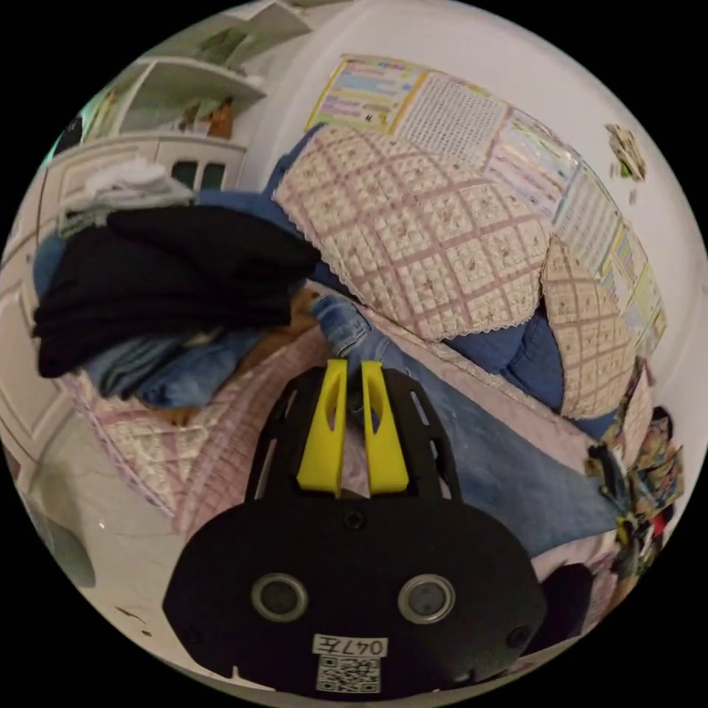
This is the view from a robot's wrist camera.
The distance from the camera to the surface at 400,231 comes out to 61.1 centimeters.
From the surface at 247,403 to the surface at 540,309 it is 113.2 centimeters.
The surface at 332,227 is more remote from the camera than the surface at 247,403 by 29.6 centimeters.
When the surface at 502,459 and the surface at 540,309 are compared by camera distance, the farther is the surface at 540,309.
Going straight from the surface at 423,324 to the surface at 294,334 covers 45.7 centimeters.
